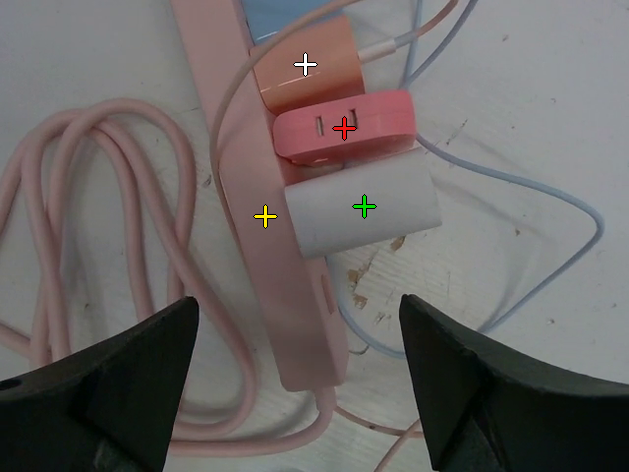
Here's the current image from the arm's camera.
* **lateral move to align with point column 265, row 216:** left: 14 mm
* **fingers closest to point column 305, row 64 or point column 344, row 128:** point column 344, row 128
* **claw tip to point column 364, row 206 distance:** 44 mm
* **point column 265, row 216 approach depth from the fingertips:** 32 mm
